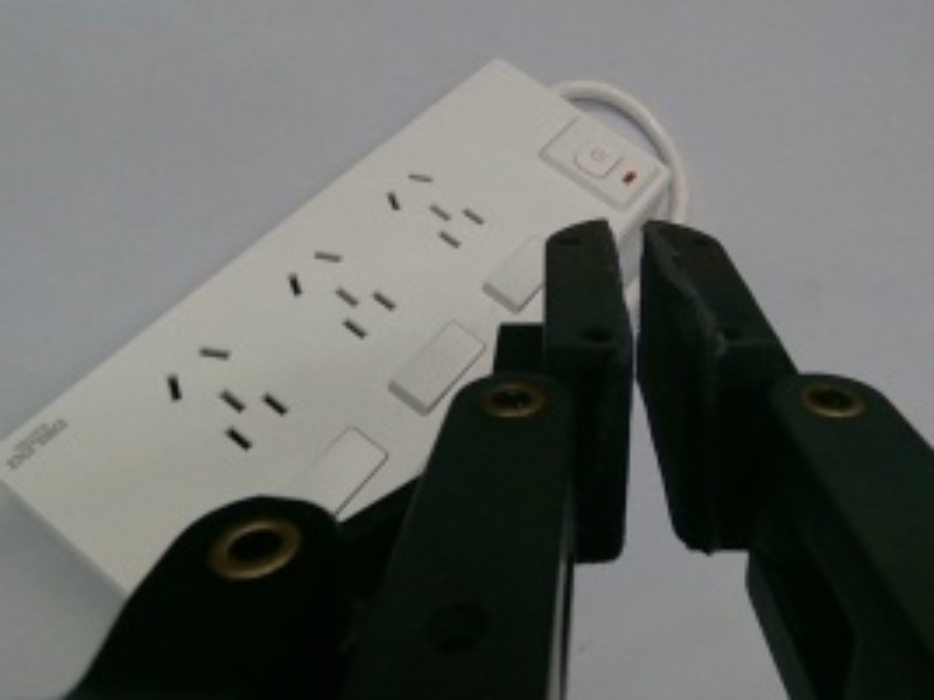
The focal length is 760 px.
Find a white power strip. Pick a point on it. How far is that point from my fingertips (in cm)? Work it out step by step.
Where the fingertips would meet: at (638, 330), depth: about 11.4 cm
White power strip: at (341, 323), depth: about 22.4 cm
Forward = object depth - fingertip depth = 22.4 - 11.4 = 11.0 cm
Right of the fingertips: about -7.8 cm
Down from the fingertips: about 0.5 cm
Total distance = sqrt(forward^2 + right^2 + down^2) = sqrt(11.0^2 + (-7.8)^2 + 0.5^2) = 13.5 cm
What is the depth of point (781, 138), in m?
0.344
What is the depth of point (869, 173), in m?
0.345
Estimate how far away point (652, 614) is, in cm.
22.2
